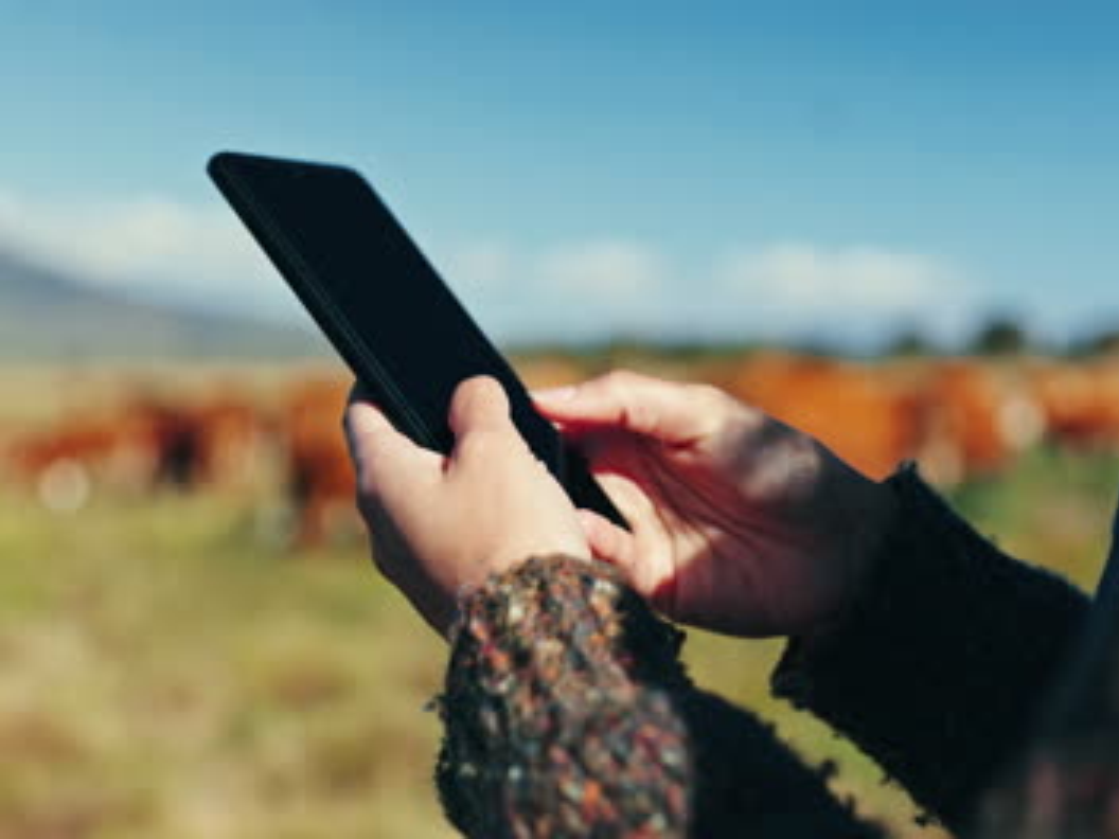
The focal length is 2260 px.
From the camera's viewpoint, the closer of the point at (561, 710) and the black smartphone is the point at (561, 710).
The point at (942, 627) appears at a camera distance of 0.600 m.
distance from the point at (710, 532) to the black smartphone @ (383, 303) is roughly 0.113 m
Going straight from the point at (942, 627) to the point at (561, 710) covers 0.164 m.
